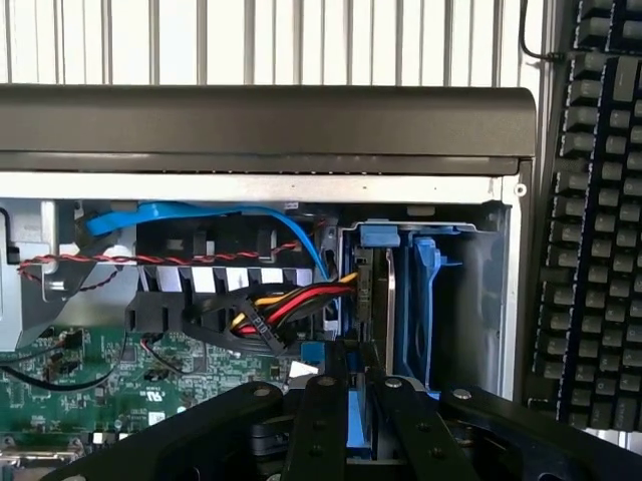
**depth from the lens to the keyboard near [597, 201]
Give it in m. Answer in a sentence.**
Relative to the camera, the keyboard near [597, 201] sits at a depth of 0.295 m.

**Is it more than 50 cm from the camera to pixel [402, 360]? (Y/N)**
N

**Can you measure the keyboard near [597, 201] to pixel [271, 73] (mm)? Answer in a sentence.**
Taking depth into account, the keyboard near [597, 201] and pixel [271, 73] are 277 mm apart.

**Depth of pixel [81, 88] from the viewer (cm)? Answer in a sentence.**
The distance between the lens and pixel [81, 88] is 16.2 cm.

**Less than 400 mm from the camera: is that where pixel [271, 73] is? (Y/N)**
Y

